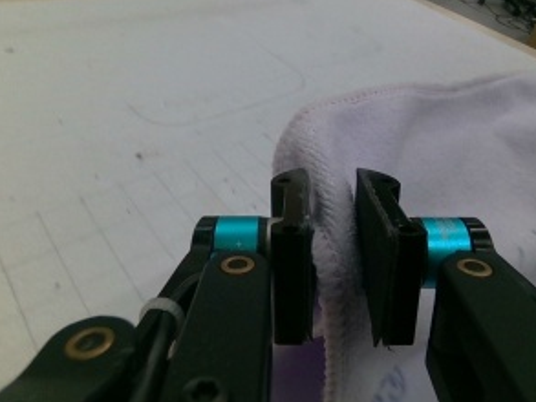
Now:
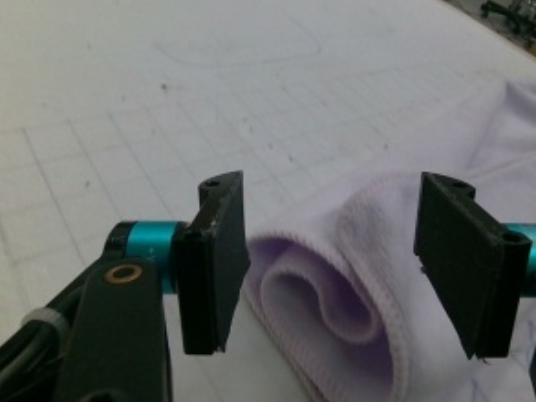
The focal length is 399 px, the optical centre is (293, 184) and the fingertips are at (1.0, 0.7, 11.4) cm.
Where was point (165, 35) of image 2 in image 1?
[140, 96]
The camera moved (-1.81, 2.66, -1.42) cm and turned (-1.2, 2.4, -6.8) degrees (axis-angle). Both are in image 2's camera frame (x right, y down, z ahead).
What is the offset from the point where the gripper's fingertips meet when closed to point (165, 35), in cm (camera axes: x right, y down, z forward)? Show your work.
Match in image 1: (140, 96)
Lens distortion: small
With the camera's turn undone = (140, 96) rotated by (1.2, -2.4, 6.8) degrees = (132, 67)
Shift in x = 132 - 165 = -33 px
Pixels from centre = 132 - 293 = -161 px
Depth = (focal length × move right - pixels from centre × move ahead) / shift = (399 × (-1.81) - (-161) × (-1.42)) / (-33) = (-722.19 - 228.62) / (-33) = -950.81 / (-33) = 28.8 cm
Right of the camera = (x - centre x) × depth / focal length = (165 - 293) × 28.8 / 399 = -9.2 cm
Down from the camera = (y - centre y) × depth / focal length = (35 - 184) × 28.8 / 399 = -10.8 cm
From the fingertips = (right, down, depth) - fingertips = (-9.2, -10.8, 28.8) - (1.0, 0.7, 11.4) = (-10.2, -11.5, 17.4) cm
Between the fingers? no
